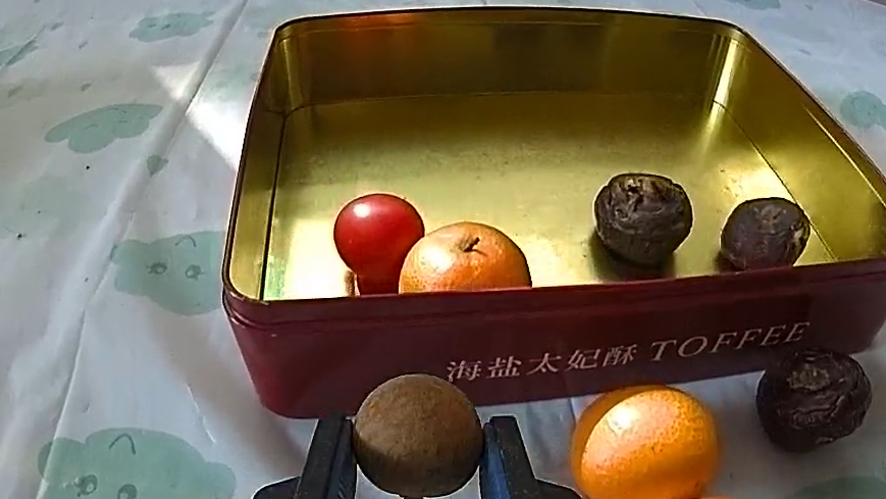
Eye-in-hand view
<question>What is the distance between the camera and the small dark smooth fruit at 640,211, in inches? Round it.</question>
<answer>9in</answer>
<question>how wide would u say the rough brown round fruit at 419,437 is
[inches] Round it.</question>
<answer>1in</answer>
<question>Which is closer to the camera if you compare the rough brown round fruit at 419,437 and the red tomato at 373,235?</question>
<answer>The rough brown round fruit</answer>
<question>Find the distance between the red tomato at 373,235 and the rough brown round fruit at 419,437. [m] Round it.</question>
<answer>0.11m</answer>
